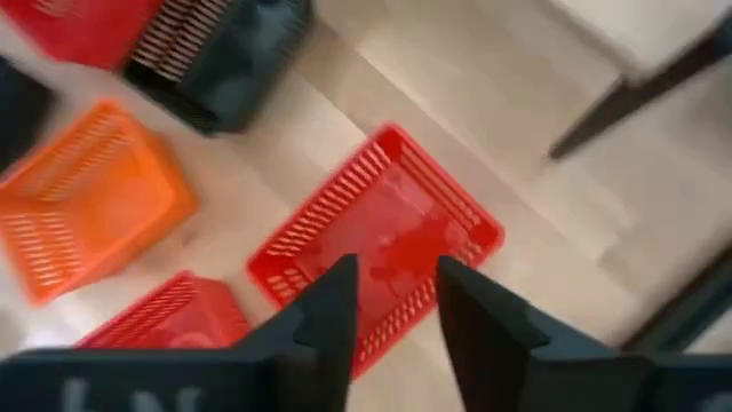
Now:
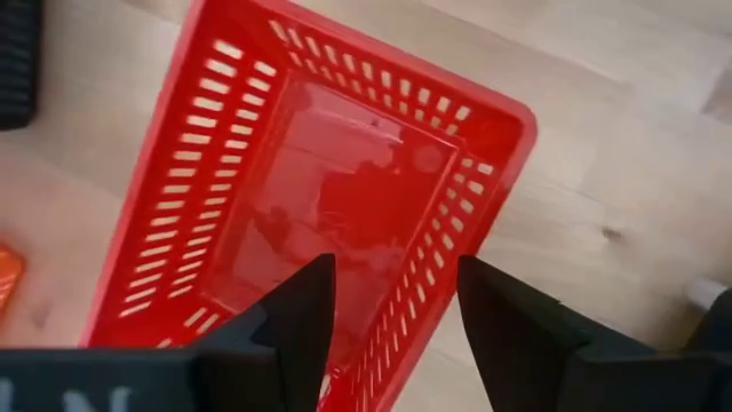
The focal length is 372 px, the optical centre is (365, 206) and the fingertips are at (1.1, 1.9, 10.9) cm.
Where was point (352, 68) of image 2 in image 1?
[430, 176]
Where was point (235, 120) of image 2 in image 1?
[362, 178]
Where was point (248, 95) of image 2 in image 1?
[373, 168]
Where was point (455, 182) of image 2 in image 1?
[461, 251]
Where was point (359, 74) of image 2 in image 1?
[432, 180]
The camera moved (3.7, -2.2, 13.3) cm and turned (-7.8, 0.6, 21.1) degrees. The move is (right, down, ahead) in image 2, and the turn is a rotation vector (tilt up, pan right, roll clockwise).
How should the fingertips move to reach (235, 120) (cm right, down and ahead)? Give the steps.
Same point in image 1: (362, 178)
Lens distortion: small
Corrected for the turn = (362, 178) rotated by (7.8, -0.6, -21.1) degrees = (339, 131)
Disparity in x = 339 − 235 = 104 px
Pixels from centre = 339 − 365 = -26 px
Depth = (focal length × move right − pixels from centre × move ahead) / disparity = (372 × 3.7 − (-26) × 13.3) / 104 = (1376.4 − (-345.8)) / 104 = 1722.2 / 104 = 16.6 cm
Right of the camera = (x − centre x) × depth / focal length = (235 − 365) × 16.6 / 372 = -5.8 cm
Down from the camera = (y − centre y) × depth / focal length = (120 − 206) × 16.6 / 372 = -3.8 cm
Offset = (right, down, depth) − fingertips = (-5.8, -3.8, 16.6) − (1.1, 1.9, 10.9) = (-6.9, -5.7, 5.7) cm
If I closed now, would that point be between the fingertips? no
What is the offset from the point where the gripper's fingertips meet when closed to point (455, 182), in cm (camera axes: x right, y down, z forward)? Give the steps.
Same point in image 1: (461, 251)
Lens distortion: small
Corrected for the turn = (461, 251) rotated by (7.8, -0.6, -21.1) degrees = (457, 165)
Disparity in y = 165 − 182 = -17 px
Pixels from centre = 165 − 206 = -41 px
Depth = (focal length × move down − pixels from centre × move ahead) / disparity = (372 × (-2.2) − (-41) × 13.3) / (-17) = (-818.4 − (-545.3)) / (-17) = -273.1 / (-17) = 16.1 cm
Right of the camera = (x − centre x) × depth / focal length = (455 − 365) × 16.1 / 372 = 3.9 cm
Down from the camera = (y − centre y) × depth / focal length = (182 − 206) × 16.1 / 372 = -1.0 cm
Offset = (right, down, depth) − fingertips = (3.9, -1.0, 16.1) − (1.1, 1.9, 10.9) = (2.8, -2.9, 5.2) cm
If I closed now, would that point be between the fingertips? no
